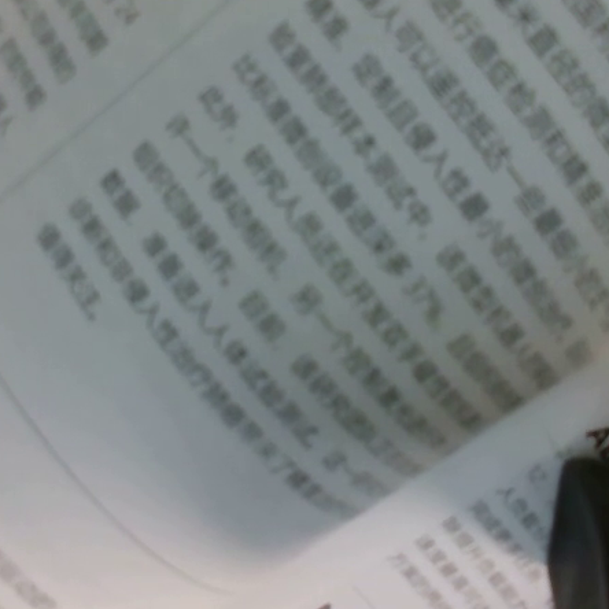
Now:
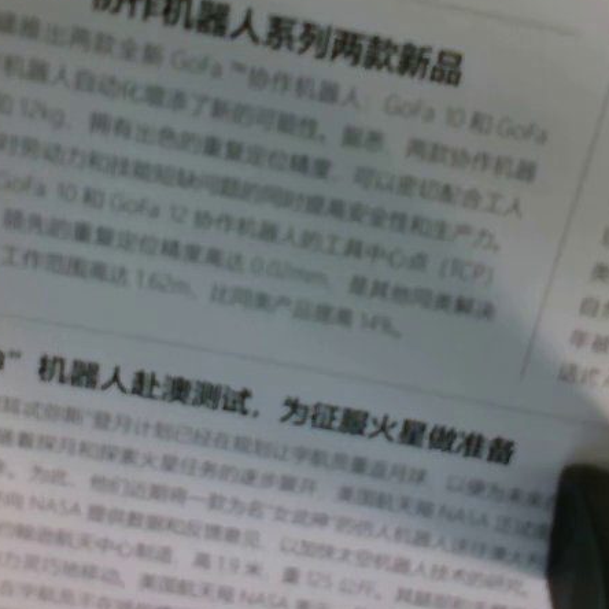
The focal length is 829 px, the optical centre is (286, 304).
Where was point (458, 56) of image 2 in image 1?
out of view
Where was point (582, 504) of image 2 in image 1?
on the gripper
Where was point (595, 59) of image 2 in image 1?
out of view
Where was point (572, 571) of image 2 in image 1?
on the gripper
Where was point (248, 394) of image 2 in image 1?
out of view
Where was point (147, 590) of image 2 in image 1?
out of view
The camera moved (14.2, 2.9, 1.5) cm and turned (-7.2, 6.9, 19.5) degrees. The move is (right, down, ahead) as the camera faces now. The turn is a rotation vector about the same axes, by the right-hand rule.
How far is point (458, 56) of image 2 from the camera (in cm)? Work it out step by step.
In image 1: out of view, so can't triangulate
Depth ≈ 10.5 cm
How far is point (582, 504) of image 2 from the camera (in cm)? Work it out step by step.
In image 1: it moves with the camera, so can't triangulate
Depth ≈ 10.5 cm
